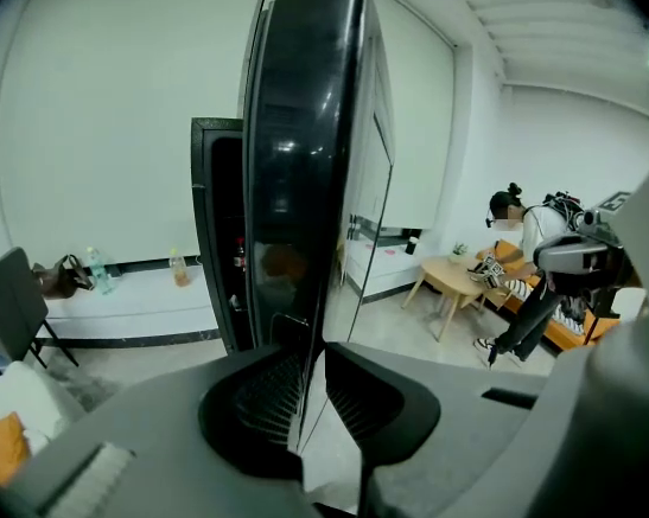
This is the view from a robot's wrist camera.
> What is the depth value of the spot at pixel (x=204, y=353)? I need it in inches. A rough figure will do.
34
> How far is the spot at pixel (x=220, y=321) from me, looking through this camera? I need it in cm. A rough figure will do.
37
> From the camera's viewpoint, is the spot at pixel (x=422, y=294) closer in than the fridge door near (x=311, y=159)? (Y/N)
N.
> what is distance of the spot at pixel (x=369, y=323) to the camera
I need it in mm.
1317
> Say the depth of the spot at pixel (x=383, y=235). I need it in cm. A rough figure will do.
183
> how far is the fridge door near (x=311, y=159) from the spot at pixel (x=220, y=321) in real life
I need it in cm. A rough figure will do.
42
